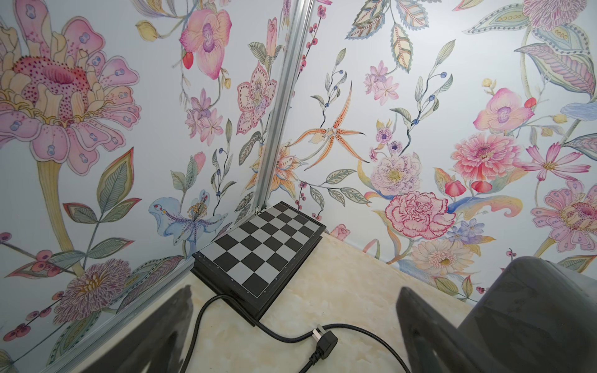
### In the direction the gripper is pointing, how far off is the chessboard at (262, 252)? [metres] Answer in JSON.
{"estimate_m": 0.265}

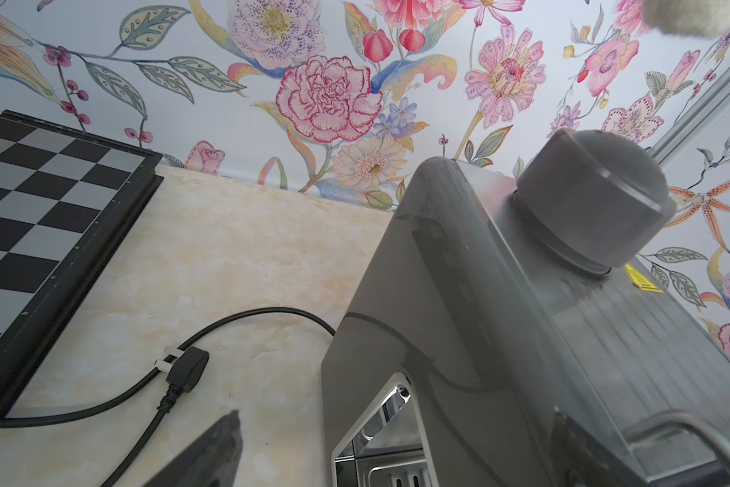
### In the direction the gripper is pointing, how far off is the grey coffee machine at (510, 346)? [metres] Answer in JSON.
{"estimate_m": 0.024}

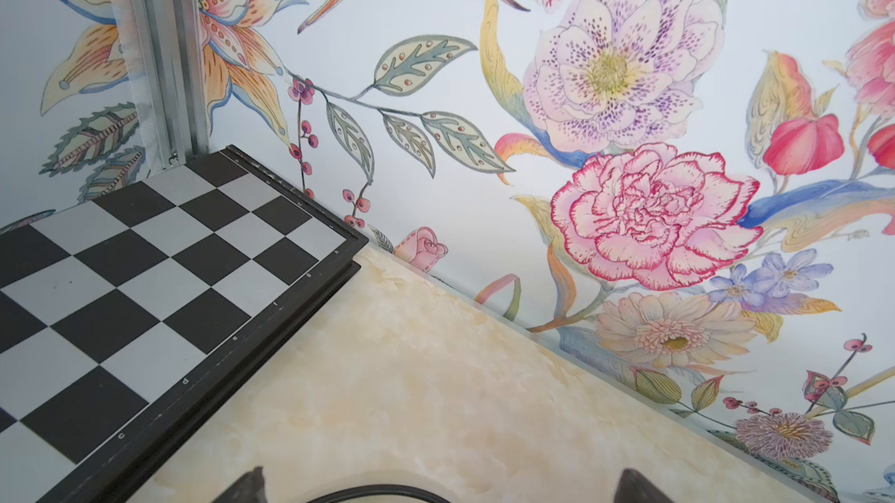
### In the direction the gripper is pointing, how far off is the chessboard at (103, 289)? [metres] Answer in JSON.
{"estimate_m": 0.134}

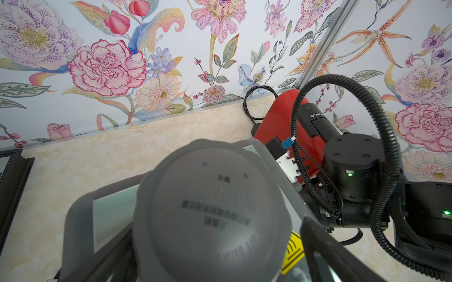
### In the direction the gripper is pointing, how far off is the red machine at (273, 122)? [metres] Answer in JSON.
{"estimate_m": 0.293}

